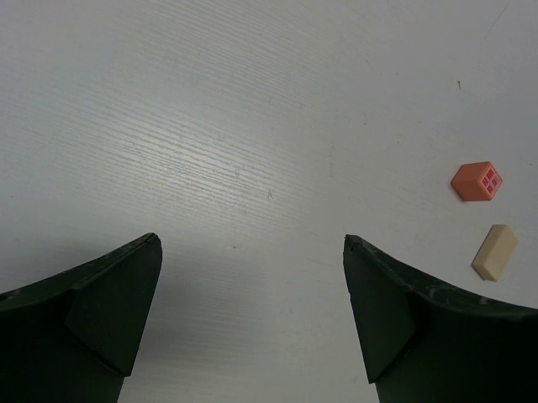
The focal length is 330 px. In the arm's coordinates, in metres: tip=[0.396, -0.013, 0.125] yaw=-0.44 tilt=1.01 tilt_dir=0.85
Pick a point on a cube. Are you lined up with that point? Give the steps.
Cube: pixel (477, 180)
Going straight down, the gripper lands at: (197, 235)
Offset right in the picture ≈ 0.273 m
Offset up in the picture ≈ 0.052 m
Picture right, in the arm's axes = (cos(yaw), sin(yaw)) = (cos(-0.44), sin(-0.44)) = (0.905, -0.426)
Picture up, in the arm's axes = (-sin(yaw), cos(yaw)) = (0.426, 0.905)
Move = offset right · picture right + offset up · picture up = 0.273 · (0.905, -0.426) + 0.052 · (0.426, 0.905) = (0.269, -0.069) m
New position = tip + move = (0.396, -0.013) + (0.269, -0.069) = (0.665, -0.082) m
Length of the move = √(0.269² + (-0.069)²) = 0.278 m
Lined up (within 0.02 m)? 0.278 ≥ 0.02, so no
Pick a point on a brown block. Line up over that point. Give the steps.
Brown block: pixel (498, 248)
Going straight down, the gripper lands at: (197, 235)
Offset right in the picture ≈ 0.329 m
Offset up in the picture ≈ -0.018 m
Picture right, in the arm's axes = (cos(yaw), sin(yaw)) = (cos(-0.44), sin(-0.44)) = (0.905, -0.426)
Picture up, in the arm's axes = (-sin(yaw), cos(yaw)) = (0.426, 0.905)
Move = offset right · picture right + offset up · picture up = 0.329 · (0.905, -0.426) + (-0.018) · (0.426, 0.905) = (0.290, -0.156) m
New position = tip + move = (0.396, -0.013) + (0.290, -0.156) = (0.686, -0.169) m
Length of the move = √(0.290² + (-0.156)²) = 0.329 m
Lined up before moving (within 0.02 m)? 0.329 ≥ 0.02, so no
